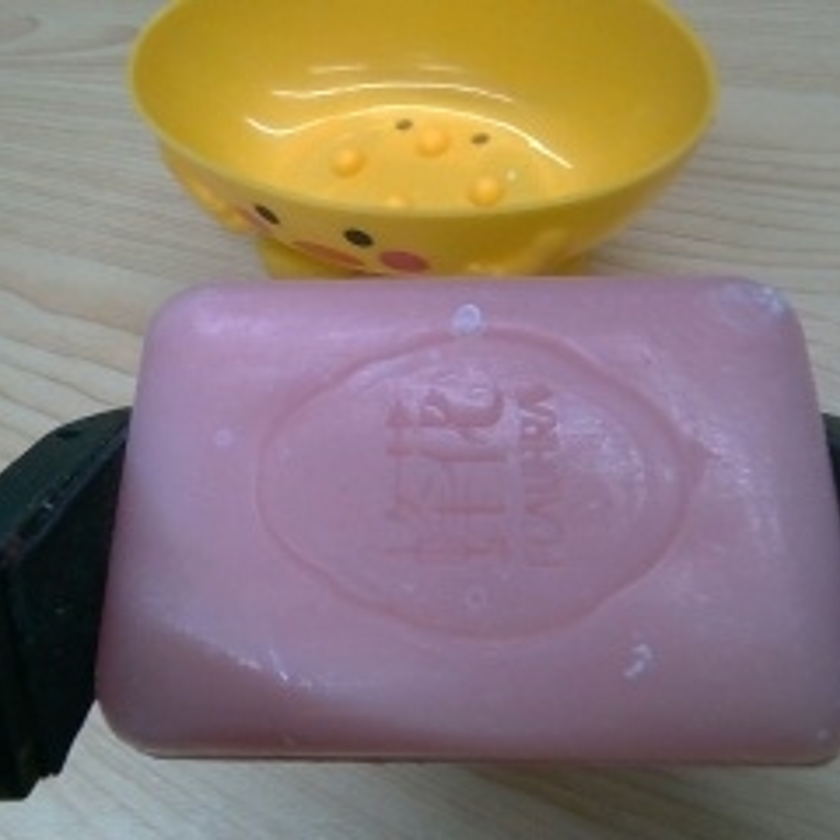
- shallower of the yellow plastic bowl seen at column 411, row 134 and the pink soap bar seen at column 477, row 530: The pink soap bar
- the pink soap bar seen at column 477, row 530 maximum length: 7 cm
